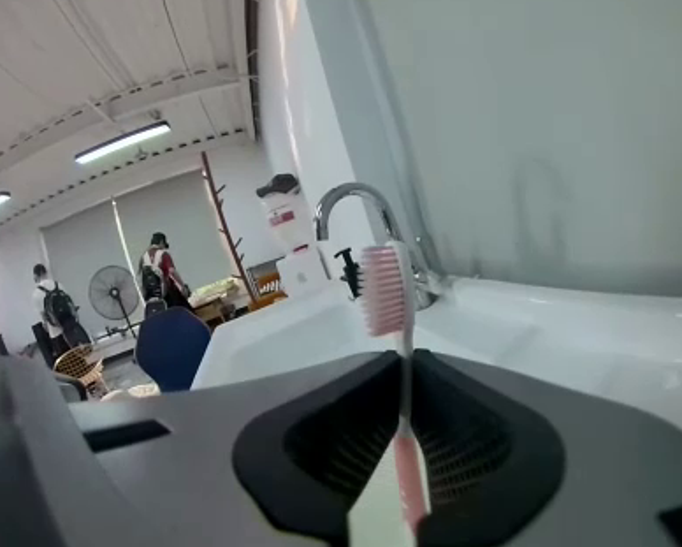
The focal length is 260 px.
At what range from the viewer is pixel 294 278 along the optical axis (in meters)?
1.780

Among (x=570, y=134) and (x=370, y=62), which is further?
(x=370, y=62)

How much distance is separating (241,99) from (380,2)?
3.014 metres

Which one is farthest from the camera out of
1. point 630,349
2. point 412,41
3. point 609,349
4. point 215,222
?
point 215,222

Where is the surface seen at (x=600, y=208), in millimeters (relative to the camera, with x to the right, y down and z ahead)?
(368, -80, 258)

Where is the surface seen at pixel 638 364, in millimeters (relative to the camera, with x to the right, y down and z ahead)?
(282, 113, 161)

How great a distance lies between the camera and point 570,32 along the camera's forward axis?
0.573ft

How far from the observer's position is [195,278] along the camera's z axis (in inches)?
174.13

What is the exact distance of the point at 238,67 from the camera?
7.131ft

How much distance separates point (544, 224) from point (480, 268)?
8.87 inches

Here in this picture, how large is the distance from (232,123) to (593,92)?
15.183 ft

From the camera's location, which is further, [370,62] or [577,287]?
[370,62]

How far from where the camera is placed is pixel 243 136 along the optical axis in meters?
4.117

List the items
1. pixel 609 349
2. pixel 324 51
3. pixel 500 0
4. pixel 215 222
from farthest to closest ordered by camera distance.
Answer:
1. pixel 215 222
2. pixel 324 51
3. pixel 500 0
4. pixel 609 349

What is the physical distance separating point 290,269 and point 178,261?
344.9 centimetres

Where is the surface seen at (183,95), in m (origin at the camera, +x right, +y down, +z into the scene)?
(-1.783, -1.743, 2.366)

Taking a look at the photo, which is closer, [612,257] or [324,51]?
[612,257]

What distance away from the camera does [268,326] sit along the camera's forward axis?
0.783 meters

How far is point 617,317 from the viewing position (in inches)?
7.48

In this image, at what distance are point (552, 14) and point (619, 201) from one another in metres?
0.296

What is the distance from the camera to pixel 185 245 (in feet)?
14.094

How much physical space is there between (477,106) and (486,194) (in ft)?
0.598

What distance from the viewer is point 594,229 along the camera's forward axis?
0.913 feet
